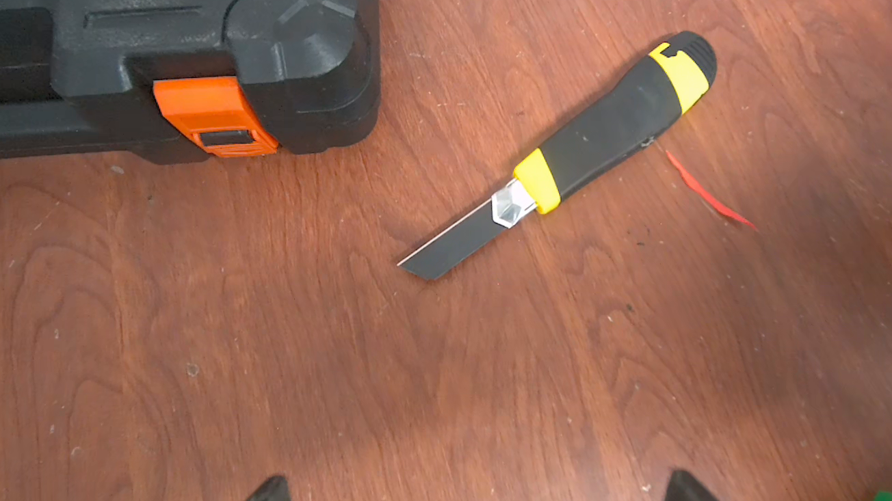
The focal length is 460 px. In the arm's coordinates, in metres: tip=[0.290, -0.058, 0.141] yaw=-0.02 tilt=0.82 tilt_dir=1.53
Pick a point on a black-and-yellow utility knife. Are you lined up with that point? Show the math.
Black-and-yellow utility knife: pixel (653, 96)
Spot straight below the gripper: (478, 440)
Error right in the image: about 0.098 m
Error up in the image: about 0.166 m
Image right, in the arm's axes = (cos(yaw), sin(yaw)) = (cos(-0.02), sin(-0.02)) = (1.000, -0.020)
Image up, in the arm's axes = (-sin(yaw), cos(yaw)) = (0.020, 1.000)
Move = error right * image right + error up * image up = 0.098 * (1.000, -0.020) + 0.166 * (0.020, 1.000) = (0.101, 0.164) m
Target = tip + move = (0.290, -0.058) + (0.101, 0.164) = (0.391, 0.106) m
Length of the move = sqrt(0.101^2 + 0.164^2) = 0.193 m
Lined up (within 0.02 m)? 0.193 >= 0.02, so no
